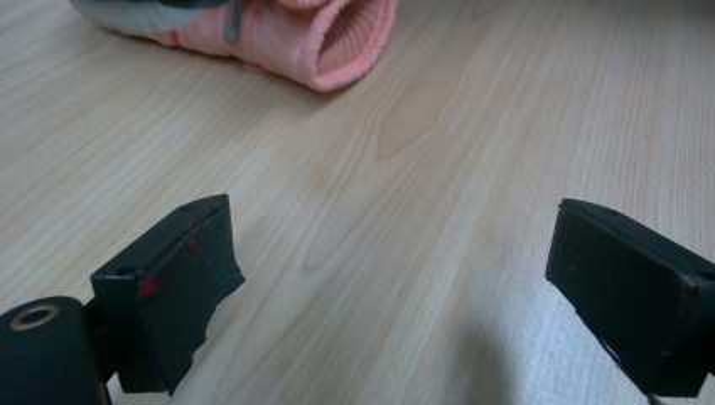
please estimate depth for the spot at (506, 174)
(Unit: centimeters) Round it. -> 15 centimeters.
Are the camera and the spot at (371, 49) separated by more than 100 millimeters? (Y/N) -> Y.
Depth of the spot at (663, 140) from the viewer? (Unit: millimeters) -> 161 millimeters.
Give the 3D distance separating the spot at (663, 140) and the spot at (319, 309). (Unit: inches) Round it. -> 7 inches.
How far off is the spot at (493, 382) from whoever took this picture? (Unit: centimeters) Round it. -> 11 centimeters.
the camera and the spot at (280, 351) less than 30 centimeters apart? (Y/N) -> Y.
